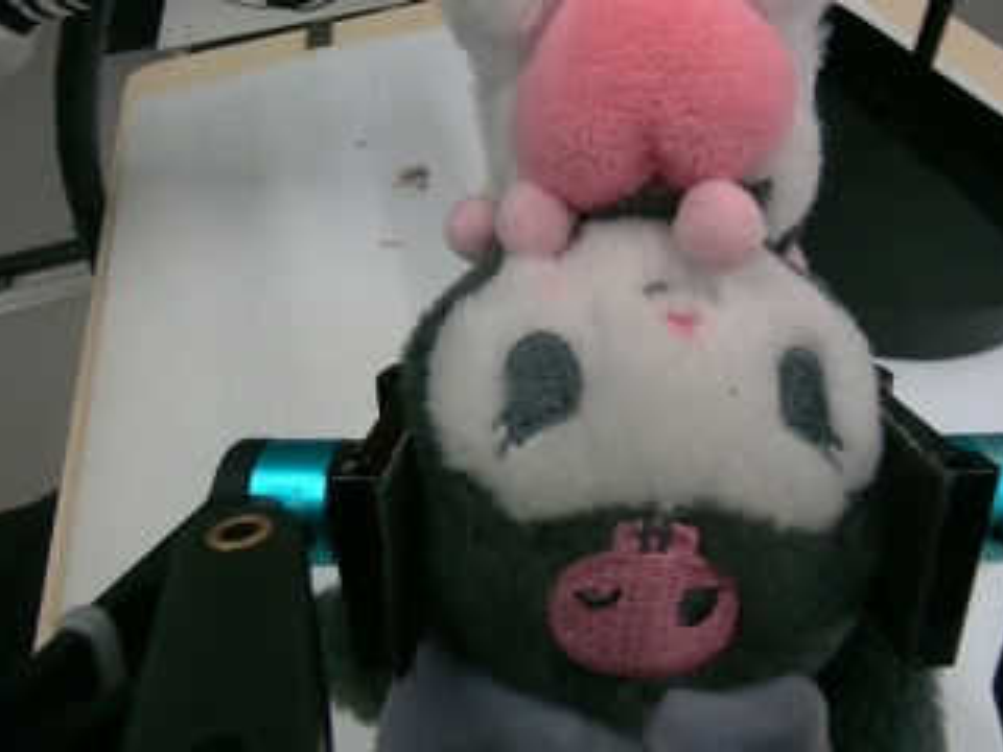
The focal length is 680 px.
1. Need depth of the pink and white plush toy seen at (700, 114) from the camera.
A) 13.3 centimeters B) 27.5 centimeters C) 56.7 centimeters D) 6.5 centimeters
D
